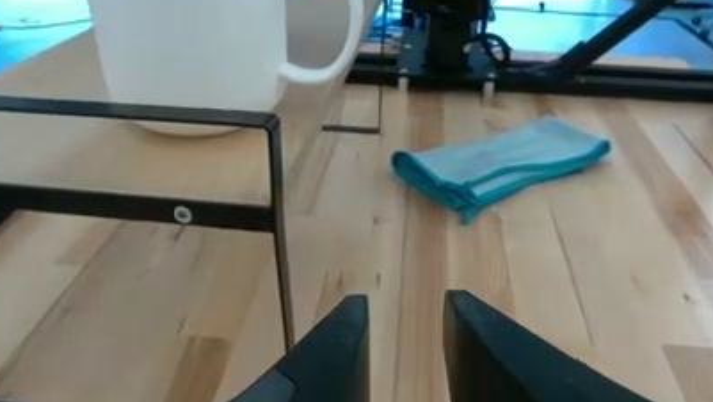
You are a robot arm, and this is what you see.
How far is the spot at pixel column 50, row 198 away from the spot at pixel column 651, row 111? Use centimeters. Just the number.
69.0
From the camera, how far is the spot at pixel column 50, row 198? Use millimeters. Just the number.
225
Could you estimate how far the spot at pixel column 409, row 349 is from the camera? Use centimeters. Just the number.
35.6
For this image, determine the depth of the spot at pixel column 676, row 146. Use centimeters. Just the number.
62.2
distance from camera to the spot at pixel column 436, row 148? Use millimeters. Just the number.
561
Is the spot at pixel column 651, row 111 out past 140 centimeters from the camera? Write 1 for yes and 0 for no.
0
